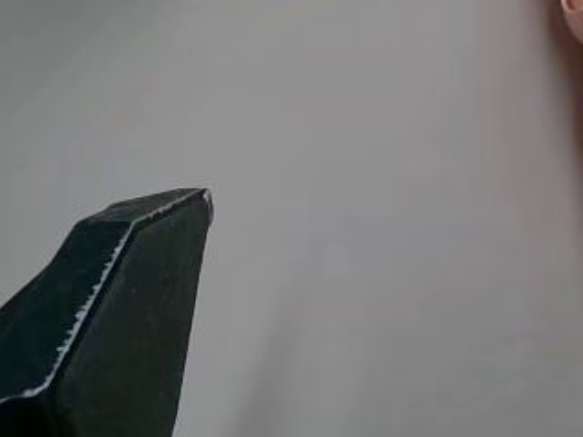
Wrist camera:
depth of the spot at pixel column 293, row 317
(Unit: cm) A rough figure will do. 21 centimetres
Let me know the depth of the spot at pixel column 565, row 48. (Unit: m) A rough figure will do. 0.26 metres
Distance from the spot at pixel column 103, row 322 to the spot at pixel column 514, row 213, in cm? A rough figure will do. 19 centimetres
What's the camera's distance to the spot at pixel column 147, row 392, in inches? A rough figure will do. 3 inches
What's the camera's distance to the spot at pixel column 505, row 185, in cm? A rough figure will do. 23 centimetres
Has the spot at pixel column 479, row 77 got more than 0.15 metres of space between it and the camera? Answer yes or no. yes
